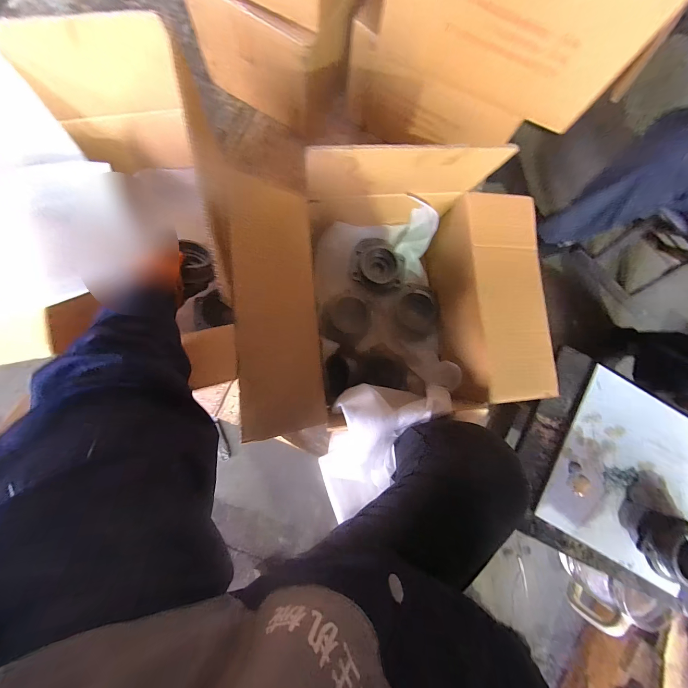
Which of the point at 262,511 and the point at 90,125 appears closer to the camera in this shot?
the point at 90,125

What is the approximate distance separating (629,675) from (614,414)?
0.691 meters

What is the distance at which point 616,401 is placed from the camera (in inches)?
22.21

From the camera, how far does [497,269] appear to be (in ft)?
1.709

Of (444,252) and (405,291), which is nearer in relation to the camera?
(444,252)

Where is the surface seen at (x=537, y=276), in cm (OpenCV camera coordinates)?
(35.6, -12.5, 54.2)

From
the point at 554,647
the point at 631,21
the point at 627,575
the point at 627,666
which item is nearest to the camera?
the point at 631,21

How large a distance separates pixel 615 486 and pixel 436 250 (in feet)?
1.871

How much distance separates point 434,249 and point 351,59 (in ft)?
1.417

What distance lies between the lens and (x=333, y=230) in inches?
26.48

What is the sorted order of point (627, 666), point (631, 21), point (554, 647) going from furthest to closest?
point (554, 647)
point (627, 666)
point (631, 21)

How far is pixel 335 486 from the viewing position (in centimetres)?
53.5

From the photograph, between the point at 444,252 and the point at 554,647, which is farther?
the point at 554,647

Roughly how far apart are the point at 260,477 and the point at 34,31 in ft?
2.683

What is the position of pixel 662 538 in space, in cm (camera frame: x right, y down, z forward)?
(57.2, 35.0, 52.7)

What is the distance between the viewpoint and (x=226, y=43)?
0.604m

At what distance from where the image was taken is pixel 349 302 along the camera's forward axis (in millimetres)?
598

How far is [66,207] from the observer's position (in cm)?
42.9

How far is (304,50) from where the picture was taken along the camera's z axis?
55.4cm

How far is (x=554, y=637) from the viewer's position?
31.05 inches

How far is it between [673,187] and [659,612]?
37.60 inches

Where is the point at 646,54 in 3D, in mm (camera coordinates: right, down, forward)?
(441, -422, 429)

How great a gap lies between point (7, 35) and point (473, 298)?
0.690m
